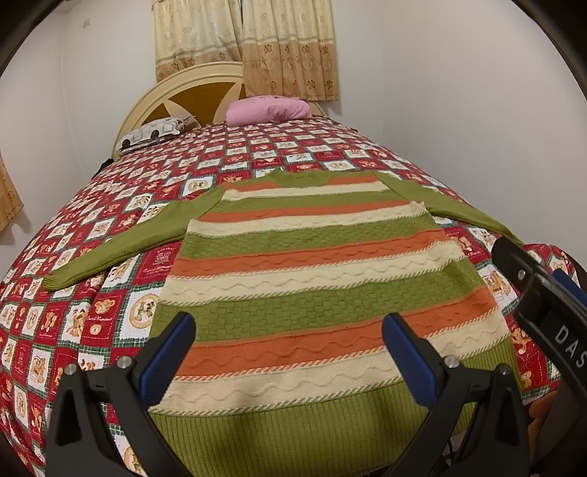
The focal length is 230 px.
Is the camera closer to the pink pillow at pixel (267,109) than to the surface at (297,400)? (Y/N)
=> N.
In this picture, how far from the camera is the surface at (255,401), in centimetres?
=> About 15.6 centimetres.
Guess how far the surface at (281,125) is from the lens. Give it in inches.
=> About 43.0 inches.
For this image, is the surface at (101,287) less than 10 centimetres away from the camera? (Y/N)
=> N.
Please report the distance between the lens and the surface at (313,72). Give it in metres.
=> About 1.354 metres.
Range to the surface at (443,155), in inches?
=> About 46.4 inches.
